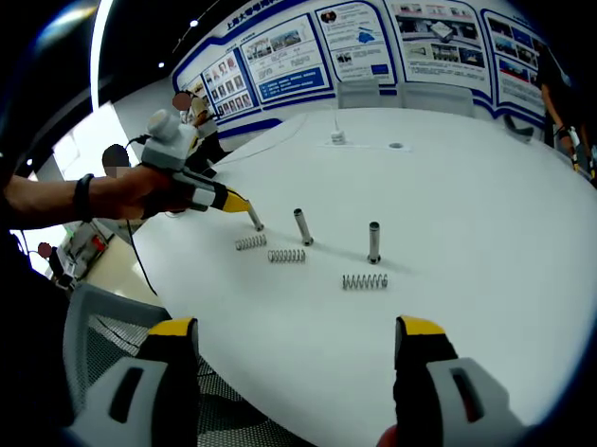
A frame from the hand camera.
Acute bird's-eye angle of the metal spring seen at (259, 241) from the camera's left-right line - 3°
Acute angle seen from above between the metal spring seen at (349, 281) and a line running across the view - 12°
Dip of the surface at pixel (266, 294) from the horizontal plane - 0°
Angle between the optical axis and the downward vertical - 52°
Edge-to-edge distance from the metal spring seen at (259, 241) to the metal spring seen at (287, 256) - 1 in
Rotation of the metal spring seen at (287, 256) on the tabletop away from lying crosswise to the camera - 10°
